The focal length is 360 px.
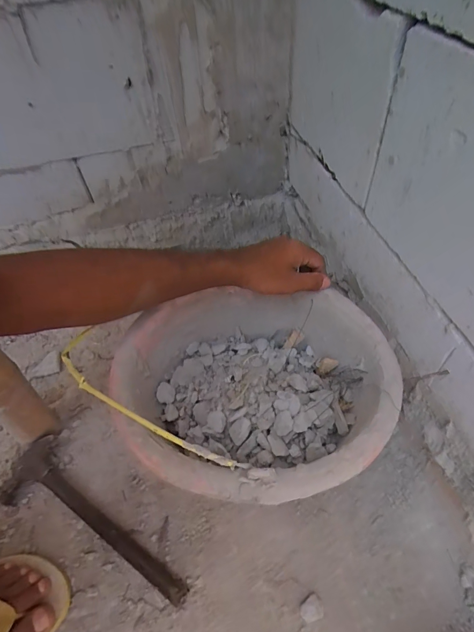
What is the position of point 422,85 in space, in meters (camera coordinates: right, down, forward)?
(0.172, -0.214, 0.333)

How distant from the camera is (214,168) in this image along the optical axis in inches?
28.39

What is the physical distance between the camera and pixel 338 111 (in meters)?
0.489

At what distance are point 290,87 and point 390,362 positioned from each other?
0.550 meters

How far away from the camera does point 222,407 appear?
0.400 meters

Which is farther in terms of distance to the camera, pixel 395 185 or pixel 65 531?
pixel 65 531

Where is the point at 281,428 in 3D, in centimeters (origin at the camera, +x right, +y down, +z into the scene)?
(4.6, 11.8, 37.6)

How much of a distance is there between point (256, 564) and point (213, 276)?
0.352 m

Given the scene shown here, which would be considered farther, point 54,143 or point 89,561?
point 54,143

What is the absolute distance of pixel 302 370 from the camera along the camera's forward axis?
1.549ft

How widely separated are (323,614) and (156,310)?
395 mm

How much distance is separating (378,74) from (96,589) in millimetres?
668

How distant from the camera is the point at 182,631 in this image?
0.399 meters

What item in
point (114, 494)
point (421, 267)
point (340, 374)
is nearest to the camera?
point (421, 267)

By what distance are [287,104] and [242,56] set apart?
0.116 metres

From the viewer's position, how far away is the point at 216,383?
1.456ft

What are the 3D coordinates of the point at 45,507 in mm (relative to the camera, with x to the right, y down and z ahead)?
(-262, 262, 489)

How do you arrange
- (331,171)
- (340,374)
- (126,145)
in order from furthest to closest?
1. (126,145)
2. (331,171)
3. (340,374)

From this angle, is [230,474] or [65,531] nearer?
[230,474]

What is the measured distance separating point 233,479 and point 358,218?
0.379 metres

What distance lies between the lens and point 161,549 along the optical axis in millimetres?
448

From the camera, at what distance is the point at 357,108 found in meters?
0.443

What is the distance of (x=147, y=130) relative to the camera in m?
0.663
